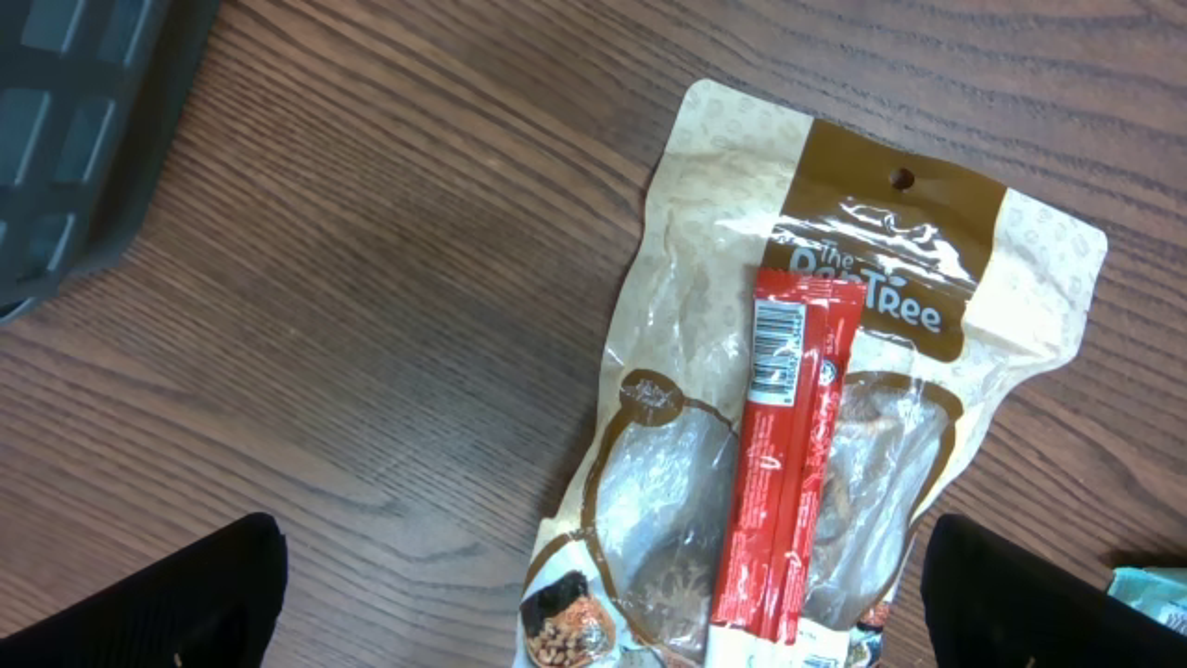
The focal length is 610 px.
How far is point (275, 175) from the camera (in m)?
0.218
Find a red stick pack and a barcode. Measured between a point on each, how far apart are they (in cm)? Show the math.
Red stick pack: pixel (805, 305), depth ≈ 18.7 cm
Barcode: pixel (776, 353), depth ≈ 18.9 cm
Difference across the image ≈ 1.7 cm
Depth difference = 18.9 - 18.7 = 0.2 cm
Distance = sqrt(difference across the image^2 + depth difference^2) = sqrt(1.7^2 + 0.2^2) = 1.7 cm
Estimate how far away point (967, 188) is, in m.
0.200
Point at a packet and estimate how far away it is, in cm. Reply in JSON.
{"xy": [781, 193], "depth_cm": 19.7}
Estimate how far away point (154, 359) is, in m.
0.237
